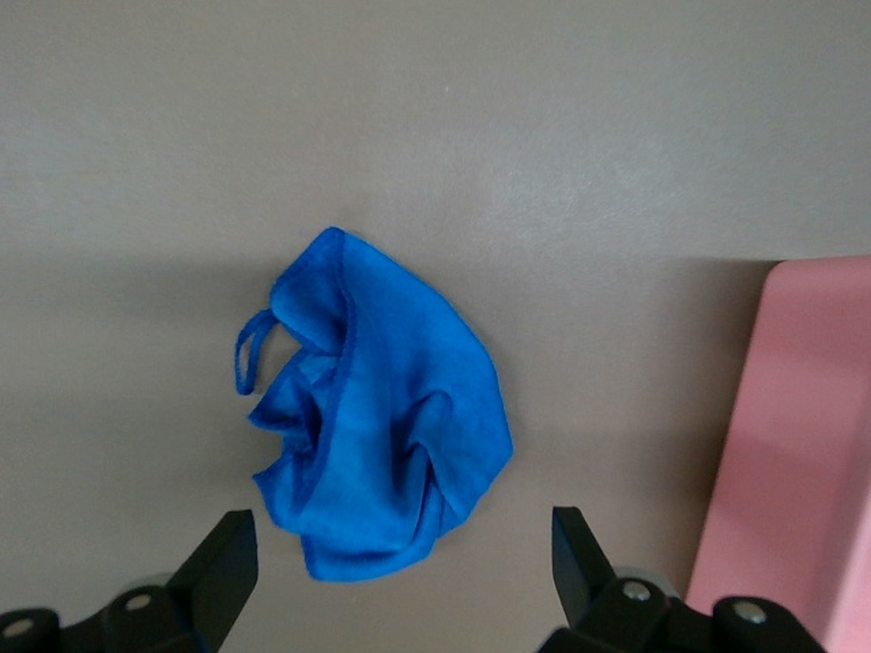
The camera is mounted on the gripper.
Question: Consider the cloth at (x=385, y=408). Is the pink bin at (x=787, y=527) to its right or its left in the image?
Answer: right

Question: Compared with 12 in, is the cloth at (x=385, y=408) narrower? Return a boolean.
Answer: true

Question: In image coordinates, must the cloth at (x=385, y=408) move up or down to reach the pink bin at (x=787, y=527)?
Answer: down

